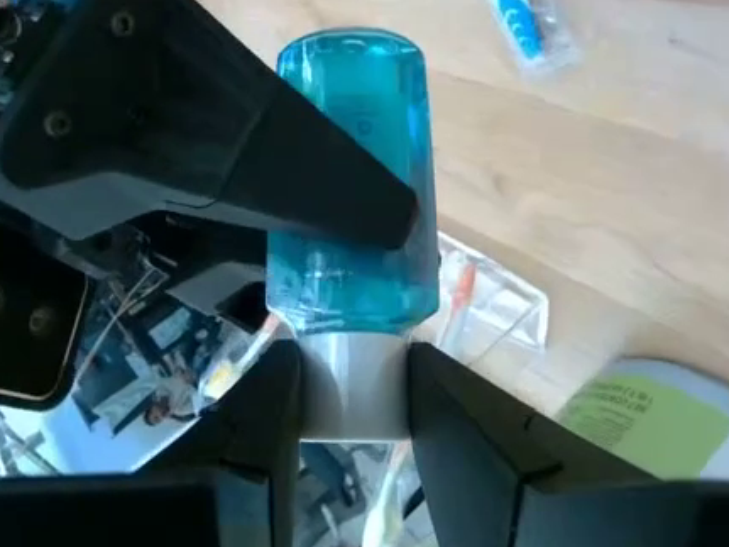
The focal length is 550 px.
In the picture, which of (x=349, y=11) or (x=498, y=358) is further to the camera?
(x=498, y=358)

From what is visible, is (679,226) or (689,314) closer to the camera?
(679,226)

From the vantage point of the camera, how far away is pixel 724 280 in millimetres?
230

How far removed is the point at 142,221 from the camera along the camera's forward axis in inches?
6.13

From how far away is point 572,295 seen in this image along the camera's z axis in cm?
30.0

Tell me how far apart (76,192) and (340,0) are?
24.0cm

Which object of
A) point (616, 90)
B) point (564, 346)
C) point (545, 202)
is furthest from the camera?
point (564, 346)

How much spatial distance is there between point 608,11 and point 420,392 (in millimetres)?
171

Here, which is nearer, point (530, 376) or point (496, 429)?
point (496, 429)

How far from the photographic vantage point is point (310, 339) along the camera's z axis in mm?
103

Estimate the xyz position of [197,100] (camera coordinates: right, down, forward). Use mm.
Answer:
(-35, -36, 110)

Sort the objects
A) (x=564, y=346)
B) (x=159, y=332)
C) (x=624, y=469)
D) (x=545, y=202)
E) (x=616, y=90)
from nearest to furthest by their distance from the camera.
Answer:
(x=624, y=469), (x=616, y=90), (x=545, y=202), (x=564, y=346), (x=159, y=332)

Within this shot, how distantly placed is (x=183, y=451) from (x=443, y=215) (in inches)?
11.64

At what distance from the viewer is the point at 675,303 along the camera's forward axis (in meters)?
0.254

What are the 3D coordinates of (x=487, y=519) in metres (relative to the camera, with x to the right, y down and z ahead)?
(0.015, 0.030, 0.070)

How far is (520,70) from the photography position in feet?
0.790

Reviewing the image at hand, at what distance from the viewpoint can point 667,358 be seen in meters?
0.277

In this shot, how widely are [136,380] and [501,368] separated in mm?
4627

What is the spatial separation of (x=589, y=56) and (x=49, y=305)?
208 millimetres

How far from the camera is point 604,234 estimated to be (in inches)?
10.22

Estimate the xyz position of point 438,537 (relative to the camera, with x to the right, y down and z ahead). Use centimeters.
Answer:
(1.1, 4.2, 8.8)

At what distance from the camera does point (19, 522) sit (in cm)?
3.4
